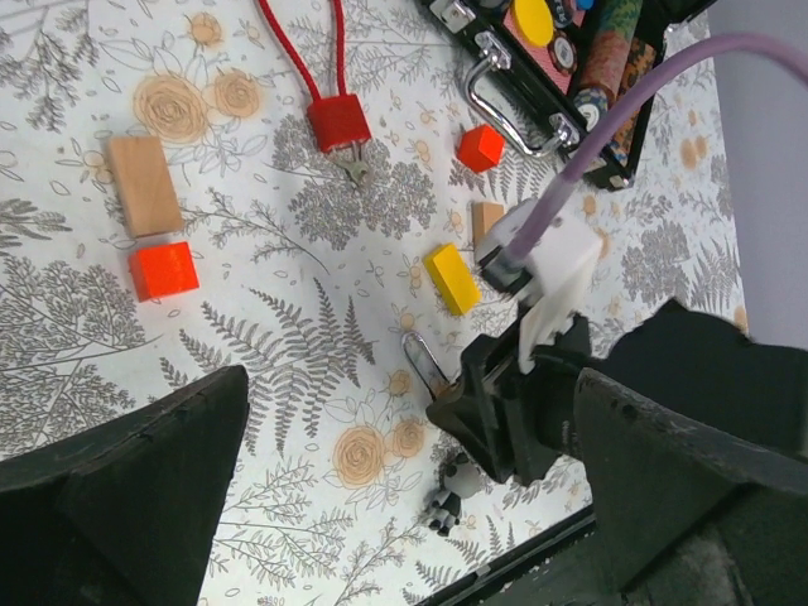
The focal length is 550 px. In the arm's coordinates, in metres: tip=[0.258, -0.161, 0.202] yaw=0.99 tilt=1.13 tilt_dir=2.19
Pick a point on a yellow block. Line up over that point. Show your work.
Yellow block: at (446, 268)
Spot straight below the gripper: (198, 376)
Gap right in the image: about 0.168 m
Gap up in the image: about 0.079 m
Image right, in the arm's axes = (cos(yaw), sin(yaw)) = (cos(0.99), sin(0.99)) = (0.549, 0.836)
Image up, in the arm's axes = (-sin(yaw), cos(yaw)) = (-0.836, 0.549)
Move = gap right * image right + gap up * image up = 0.168 * (0.549, 0.836) + 0.079 * (-0.836, 0.549) = (0.026, 0.184) m
Target = tip + move = (0.258, -0.161) + (0.026, 0.184) = (0.284, 0.023) m
Distance to move = sqrt(0.026^2 + 0.184^2) = 0.186 m
Already lined up (within 0.02 m)? 0.186 >= 0.02, so no
